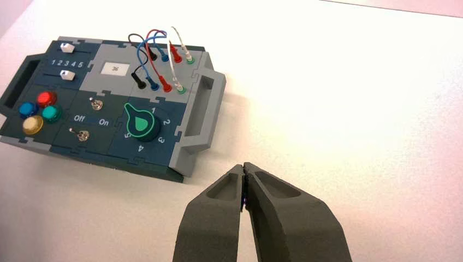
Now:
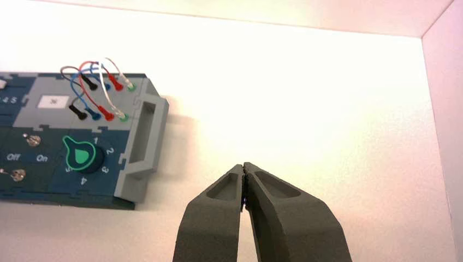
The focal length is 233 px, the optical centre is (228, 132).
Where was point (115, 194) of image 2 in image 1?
[170, 164]
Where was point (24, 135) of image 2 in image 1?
[90, 99]
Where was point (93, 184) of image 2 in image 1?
[149, 152]
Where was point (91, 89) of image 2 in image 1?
[152, 59]
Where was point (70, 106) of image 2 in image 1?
[132, 74]
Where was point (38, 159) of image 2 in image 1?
[100, 123]
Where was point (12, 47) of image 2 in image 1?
[77, 15]
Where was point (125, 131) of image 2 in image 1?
[182, 103]
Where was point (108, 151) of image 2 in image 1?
[165, 122]
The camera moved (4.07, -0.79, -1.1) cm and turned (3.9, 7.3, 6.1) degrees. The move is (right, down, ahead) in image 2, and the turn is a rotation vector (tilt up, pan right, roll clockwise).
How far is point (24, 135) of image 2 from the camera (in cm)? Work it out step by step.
Same point in image 1: (90, 99)
Lens distortion: small
Without the rotation = (90, 99) rotated by (-3.9, -7.3, -6.1) degrees = (45, 131)
Disparity in x = 45 - 24 = 21 px
Pixels from centre = 45 - 228 = -183 px
Depth = (focal length · move right - pixels from centre · move ahead) / disparity = (233 · 4.07 - (-183) · (-1.1)) / 21 = (948.31 - 201.3) / 21 = 747.01 / 21 = 35.6 cm
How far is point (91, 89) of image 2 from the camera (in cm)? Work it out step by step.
Same point in image 1: (152, 59)
Lens distortion: small
Without the rotation = (152, 59) rotated by (-3.9, -7.3, -6.1) degrees = (112, 83)
Disparity in x = 112 - 91 = 21 px
Pixels from centre = 112 - 228 = -116 px
Depth = (focal length · move right - pixels from centre · move ahead) / disparity = (233 · 4.07 - (-116) · (-1.1)) / 21 = (948.31 - 127.6) / 21 = 820.71 / 21 = 39.1 cm
